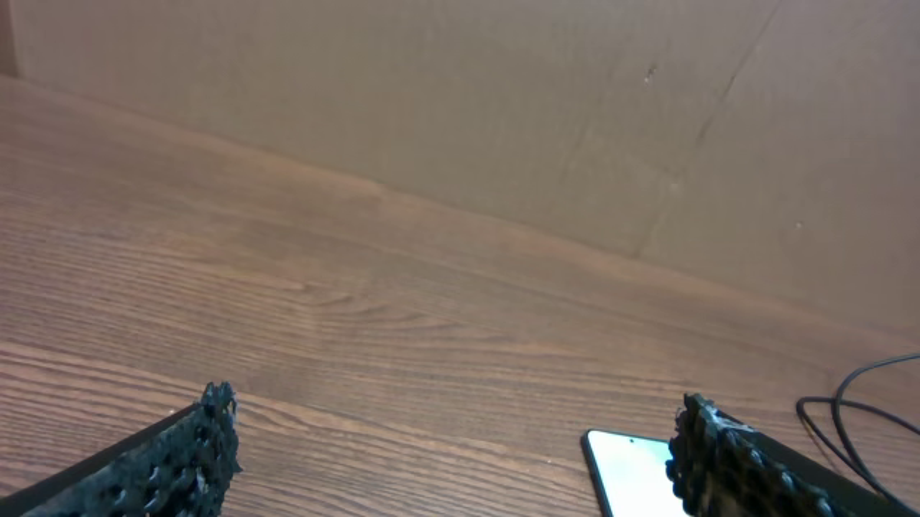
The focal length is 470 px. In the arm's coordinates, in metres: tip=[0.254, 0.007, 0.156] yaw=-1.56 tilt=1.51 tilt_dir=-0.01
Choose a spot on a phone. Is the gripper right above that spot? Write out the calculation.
Phone: at (634, 487)
Where the gripper would land: below the image
Gap right in the image ≈ 0.172 m
Gap up in the image ≈ 0.122 m
Image right, in the arm's axes = (cos(yaw), sin(yaw)) = (cos(-1.56), sin(-1.56)) = (0.011, -1.000)
Image up, in the arm's axes = (-sin(yaw), cos(yaw)) = (1.000, 0.011)
Move = gap right × image right + gap up × image up = 0.172 × (0.011, -1.000) + 0.122 × (1.000, 0.011) = (0.124, -0.171) m
Target = tip + move = (0.254, 0.007) + (0.124, -0.171) = (0.378, -0.164) m
Distance to move = √(0.124² + (-0.171)²) = 0.211 m
Lined up (within 0.02 m)? 0.211 ≥ 0.02, so no
